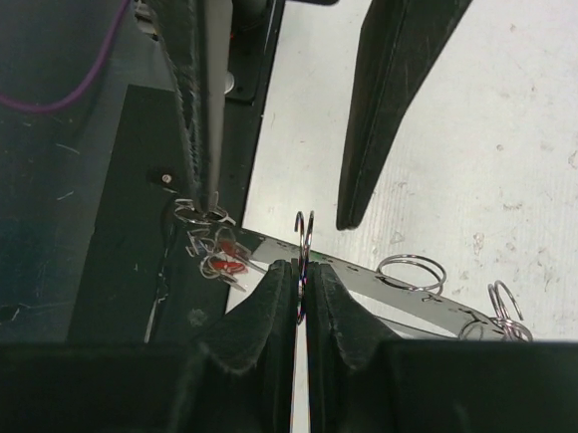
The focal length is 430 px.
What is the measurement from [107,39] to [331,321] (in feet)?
1.441

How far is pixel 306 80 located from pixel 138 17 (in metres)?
0.179

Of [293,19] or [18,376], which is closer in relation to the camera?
[18,376]

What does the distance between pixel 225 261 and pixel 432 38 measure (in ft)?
1.067

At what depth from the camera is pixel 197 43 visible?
0.105 meters

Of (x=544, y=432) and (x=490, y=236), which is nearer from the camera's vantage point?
(x=544, y=432)

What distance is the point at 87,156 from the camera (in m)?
0.418

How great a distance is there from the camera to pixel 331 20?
447 mm

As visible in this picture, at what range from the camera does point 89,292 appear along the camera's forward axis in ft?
1.298

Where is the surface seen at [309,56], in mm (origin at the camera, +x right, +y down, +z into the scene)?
(21, -163, 440)

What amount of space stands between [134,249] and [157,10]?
1.082 feet

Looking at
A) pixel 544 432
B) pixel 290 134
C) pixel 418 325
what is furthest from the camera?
pixel 290 134

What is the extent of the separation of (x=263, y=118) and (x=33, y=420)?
41.2cm

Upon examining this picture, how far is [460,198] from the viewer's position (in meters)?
0.415

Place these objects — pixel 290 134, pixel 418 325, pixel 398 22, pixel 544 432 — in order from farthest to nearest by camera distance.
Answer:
pixel 290 134
pixel 418 325
pixel 398 22
pixel 544 432

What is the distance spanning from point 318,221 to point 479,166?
0.561 ft

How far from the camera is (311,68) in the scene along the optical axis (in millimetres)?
437

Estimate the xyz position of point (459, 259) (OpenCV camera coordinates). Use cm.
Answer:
(16.4, 4.1, 40.5)

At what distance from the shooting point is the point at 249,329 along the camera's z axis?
86mm

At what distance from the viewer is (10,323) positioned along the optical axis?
39.3 centimetres

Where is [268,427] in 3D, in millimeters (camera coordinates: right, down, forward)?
(-4, 42, 85)

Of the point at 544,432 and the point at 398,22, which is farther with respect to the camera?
the point at 398,22

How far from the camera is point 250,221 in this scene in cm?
41.0
